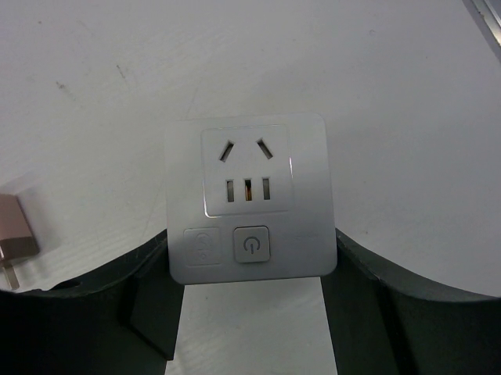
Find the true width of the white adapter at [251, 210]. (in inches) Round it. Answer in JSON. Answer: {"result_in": 2}
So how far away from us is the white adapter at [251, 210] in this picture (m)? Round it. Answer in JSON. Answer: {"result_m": 0.11}
